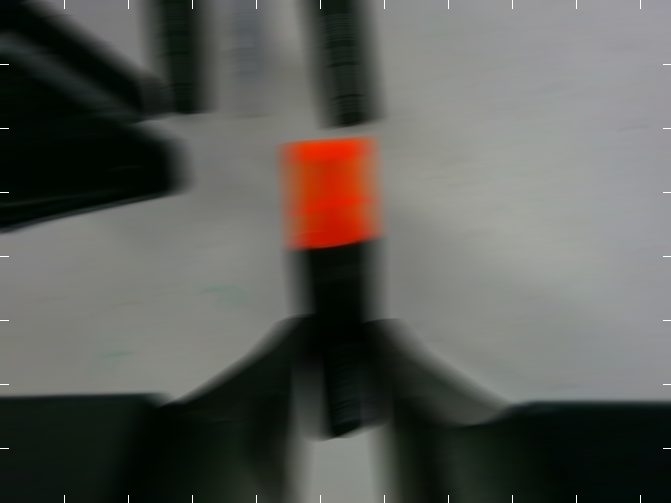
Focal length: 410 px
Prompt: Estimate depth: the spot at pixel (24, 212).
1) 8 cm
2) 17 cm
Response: 1

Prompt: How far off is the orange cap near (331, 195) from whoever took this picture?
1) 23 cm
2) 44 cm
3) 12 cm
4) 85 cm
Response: 3

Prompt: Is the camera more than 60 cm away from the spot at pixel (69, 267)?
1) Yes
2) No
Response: 2

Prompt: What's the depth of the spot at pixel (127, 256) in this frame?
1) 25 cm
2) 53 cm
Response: 1

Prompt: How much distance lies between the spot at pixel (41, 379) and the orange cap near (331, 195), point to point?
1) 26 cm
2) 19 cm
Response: 1

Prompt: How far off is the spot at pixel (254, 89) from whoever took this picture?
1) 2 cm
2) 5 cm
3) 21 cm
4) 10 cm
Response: 3

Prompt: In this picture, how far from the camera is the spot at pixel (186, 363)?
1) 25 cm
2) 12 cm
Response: 1

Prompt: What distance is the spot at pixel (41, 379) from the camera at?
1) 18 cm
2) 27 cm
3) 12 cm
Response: 2

